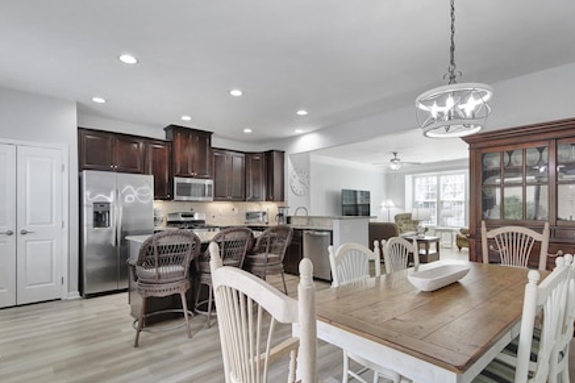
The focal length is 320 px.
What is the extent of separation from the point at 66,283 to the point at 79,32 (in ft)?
10.3

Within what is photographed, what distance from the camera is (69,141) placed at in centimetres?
422

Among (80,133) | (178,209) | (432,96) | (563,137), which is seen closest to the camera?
(432,96)

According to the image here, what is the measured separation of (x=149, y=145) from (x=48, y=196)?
1543 millimetres

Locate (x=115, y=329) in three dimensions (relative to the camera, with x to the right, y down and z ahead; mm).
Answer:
(-1655, 1345, 3079)

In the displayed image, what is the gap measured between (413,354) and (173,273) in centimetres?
242

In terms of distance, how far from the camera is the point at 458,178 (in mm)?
9317

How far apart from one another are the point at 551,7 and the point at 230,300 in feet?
9.34

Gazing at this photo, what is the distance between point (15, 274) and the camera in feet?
12.6

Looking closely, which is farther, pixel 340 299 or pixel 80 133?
pixel 80 133

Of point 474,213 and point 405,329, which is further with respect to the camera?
point 474,213

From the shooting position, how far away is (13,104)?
3908 millimetres

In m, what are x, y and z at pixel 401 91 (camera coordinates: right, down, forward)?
(1.38, -1.18, 3.76)

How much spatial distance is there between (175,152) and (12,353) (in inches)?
134

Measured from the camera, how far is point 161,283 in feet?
9.32

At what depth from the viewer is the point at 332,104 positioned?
14.1 feet

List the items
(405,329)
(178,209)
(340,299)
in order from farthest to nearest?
1. (178,209)
2. (340,299)
3. (405,329)

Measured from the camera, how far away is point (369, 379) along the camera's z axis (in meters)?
2.13

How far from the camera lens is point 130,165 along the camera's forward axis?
4.90 m

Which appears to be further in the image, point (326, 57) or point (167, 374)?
point (326, 57)

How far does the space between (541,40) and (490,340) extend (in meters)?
2.74

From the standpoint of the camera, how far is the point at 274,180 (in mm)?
6424

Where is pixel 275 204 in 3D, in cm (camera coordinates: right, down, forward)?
(-23, 30, 675)
